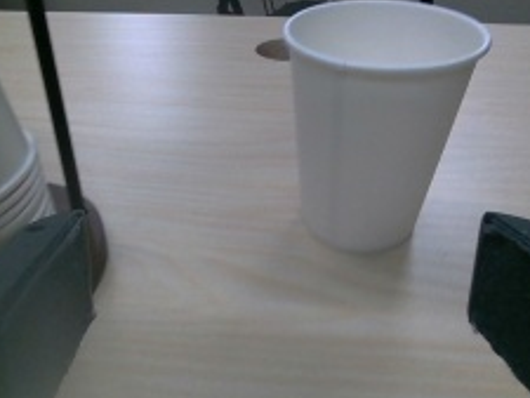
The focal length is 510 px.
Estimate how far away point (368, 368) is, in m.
0.179
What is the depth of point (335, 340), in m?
0.189
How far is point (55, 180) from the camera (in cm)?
28.0
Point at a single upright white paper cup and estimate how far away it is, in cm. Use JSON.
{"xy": [382, 121], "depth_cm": 17.9}
